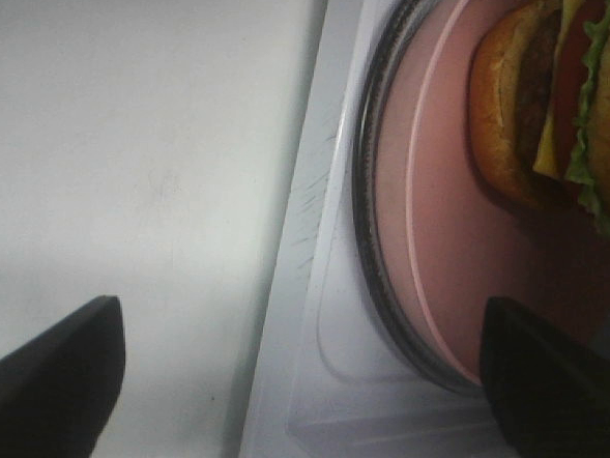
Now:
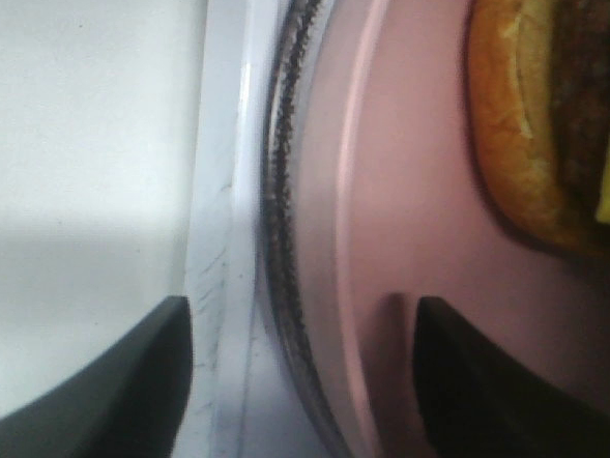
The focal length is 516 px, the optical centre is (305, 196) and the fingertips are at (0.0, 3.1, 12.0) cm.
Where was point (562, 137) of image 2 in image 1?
[519, 126]
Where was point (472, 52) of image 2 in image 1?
[474, 77]
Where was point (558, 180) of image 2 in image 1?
[515, 152]
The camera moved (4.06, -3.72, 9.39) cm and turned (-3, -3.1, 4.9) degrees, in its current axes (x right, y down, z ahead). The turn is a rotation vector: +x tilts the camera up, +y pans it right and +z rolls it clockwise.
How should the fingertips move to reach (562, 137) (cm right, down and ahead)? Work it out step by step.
In image 1: (519, 126)
Lens distortion: small
With the camera's turn undone = (519, 126) rotated by (3, 3.1, -4.9) degrees = (546, 76)
Parallax in y = 76 - 137 = -61 px
Pixels from centre = 76 - 196 = -120 px
Depth = (focal length * move down - pixels from centre * move ahead) / parallax = (516 * (-3.72) - (-120) * 9.39) / (-61) = (-1919.52 - (-1126.8)) / (-61) = -792.72 / (-61) = 13.0 cm
Right of the camera = (x - centre x) * depth / focal length = (562 - 305) * 13.0 / 516 = 6.5 cm
Down from the camera = (y - centre y) * depth / focal length = (137 - 196) * 13.0 / 516 = -1.5 cm
From the fingertips = (right, down, depth) - fingertips = (6.5, -1.5, 13.0) - (0.0, 3.1, 12.0) = (6.5, -4.6, 1.0) cm
Between the fingers? no
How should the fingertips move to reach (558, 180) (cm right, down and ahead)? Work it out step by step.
In image 1: (515, 152)
Lens distortion: small
With the camera's turn undone = (515, 152) rotated by (3, 3.1, -4.9) degrees = (544, 104)
Parallax in y = 104 - 180 = -76 px
Pixels from centre = 104 - 196 = -92 px
Depth = (focal length * move down - pixels from centre * move ahead) / parallax = (516 * (-3.72) - (-92) * 9.39) / (-76) = (-1919.52 - (-863.88)) / (-76) = -1055.64 / (-76) = 13.9 cm
Right of the camera = (x - centre x) * depth / focal length = (558 - 305) * 13.9 / 516 = 6.8 cm
Down from the camera = (y - centre y) * depth / focal length = (180 - 196) * 13.9 / 516 = -0.4 cm
From the fingertips = (right, down, depth) - fingertips = (6.8, -0.4, 13.9) - (0.0, 3.1, 12.0) = (6.8, -3.5, 1.9) cm
Between the fingers? no
